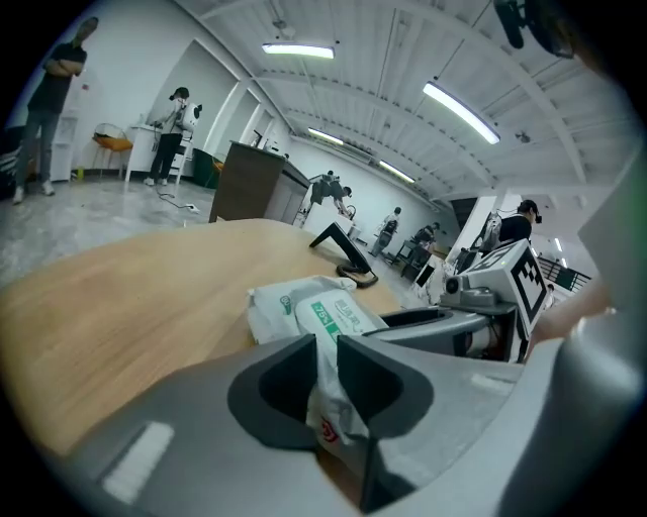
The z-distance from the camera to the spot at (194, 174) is 2262 mm.
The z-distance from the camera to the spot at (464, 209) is 3272 mm.
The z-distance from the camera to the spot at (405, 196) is 4485 mm.
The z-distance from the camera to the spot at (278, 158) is 818 mm.
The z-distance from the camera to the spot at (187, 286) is 138 mm.
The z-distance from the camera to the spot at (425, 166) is 3255 mm.
